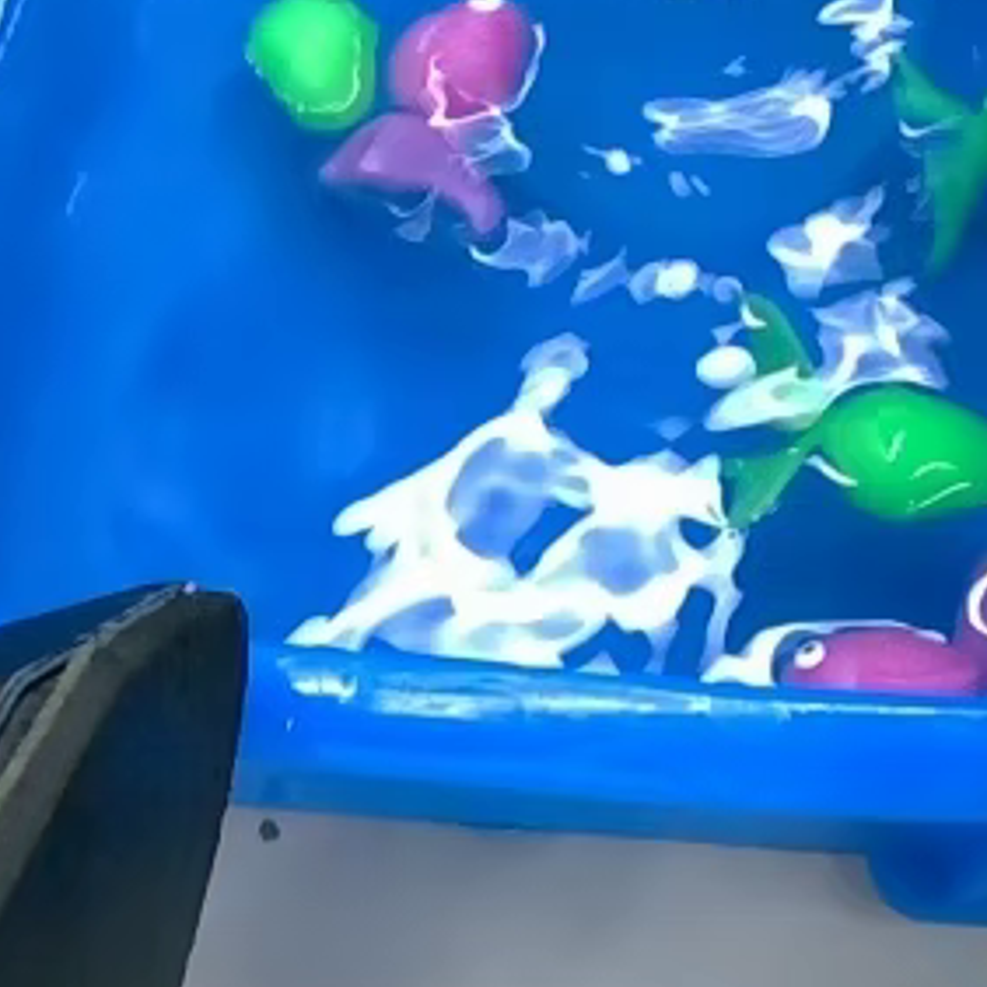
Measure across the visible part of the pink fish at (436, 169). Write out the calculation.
Real size ~ 2.1 cm
Edge pixels: (349, 140), (495, 189)
Size in the image = sqrt((495 - 349)**2 + (189 - 140)**2) = 154 px
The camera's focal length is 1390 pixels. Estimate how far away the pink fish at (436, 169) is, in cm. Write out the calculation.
Depth = focal length * real size / size in the image = 1390 * 2.1 / 154 = 19.0 cm
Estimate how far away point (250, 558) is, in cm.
16.9
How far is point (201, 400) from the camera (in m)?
0.178
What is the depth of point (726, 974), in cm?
16.3
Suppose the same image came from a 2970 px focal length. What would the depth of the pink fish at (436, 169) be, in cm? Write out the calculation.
Depth = focal length * real size / size in the image = 2970 * 2.1 / 154 = 40.5 cm
